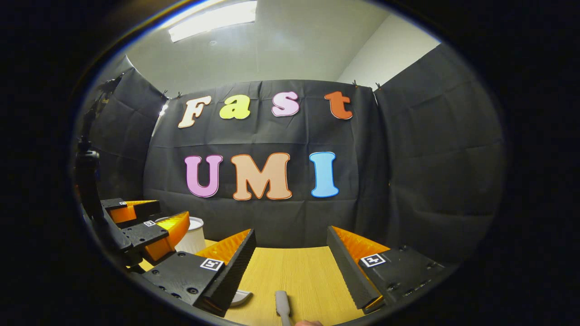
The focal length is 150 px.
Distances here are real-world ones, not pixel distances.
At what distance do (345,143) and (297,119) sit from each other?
0.32m

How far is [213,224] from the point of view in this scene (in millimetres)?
701

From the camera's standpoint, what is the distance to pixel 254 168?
0.75 m

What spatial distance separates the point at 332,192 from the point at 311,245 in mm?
375

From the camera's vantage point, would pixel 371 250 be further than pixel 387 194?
No

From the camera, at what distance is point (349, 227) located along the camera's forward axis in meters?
0.74

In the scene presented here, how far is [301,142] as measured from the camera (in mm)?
780

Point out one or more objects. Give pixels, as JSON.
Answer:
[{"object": "grey broom handle", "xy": [282, 304]}]

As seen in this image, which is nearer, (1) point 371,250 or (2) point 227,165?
(1) point 371,250

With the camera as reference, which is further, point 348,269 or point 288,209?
point 288,209

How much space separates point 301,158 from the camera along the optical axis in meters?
0.77

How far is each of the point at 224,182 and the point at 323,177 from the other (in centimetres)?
54.2

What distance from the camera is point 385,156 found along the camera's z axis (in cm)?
80.0

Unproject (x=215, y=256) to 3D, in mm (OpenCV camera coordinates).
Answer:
(-54, 74, 74)

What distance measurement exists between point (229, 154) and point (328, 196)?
602 mm

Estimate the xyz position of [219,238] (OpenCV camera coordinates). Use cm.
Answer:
(-42.0, 48.7, 69.1)

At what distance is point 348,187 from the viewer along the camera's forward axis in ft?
2.51

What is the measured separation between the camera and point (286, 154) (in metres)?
0.77
